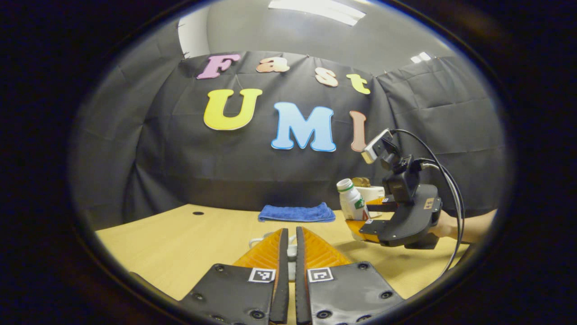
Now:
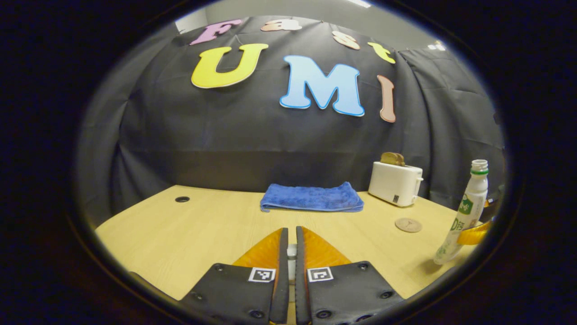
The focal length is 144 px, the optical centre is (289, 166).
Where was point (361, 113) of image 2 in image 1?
[333, 149]
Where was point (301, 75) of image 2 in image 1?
[287, 120]
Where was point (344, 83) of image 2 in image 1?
[320, 125]
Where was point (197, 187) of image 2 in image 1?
[206, 206]
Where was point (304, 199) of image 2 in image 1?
[289, 213]
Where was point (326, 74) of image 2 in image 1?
[306, 118]
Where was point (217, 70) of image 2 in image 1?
[224, 114]
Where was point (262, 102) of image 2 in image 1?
[258, 142]
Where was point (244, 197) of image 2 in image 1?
[245, 213]
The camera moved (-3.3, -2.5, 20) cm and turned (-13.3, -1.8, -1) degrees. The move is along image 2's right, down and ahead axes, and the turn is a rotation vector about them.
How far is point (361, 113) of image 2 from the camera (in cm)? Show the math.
In image 1: (333, 149)
Lens distortion: too large to triangulate
Depth ~ 55.1 cm
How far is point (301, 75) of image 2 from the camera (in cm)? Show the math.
In image 1: (287, 120)
Lens distortion: too large to triangulate
Depth ~ 49.5 cm
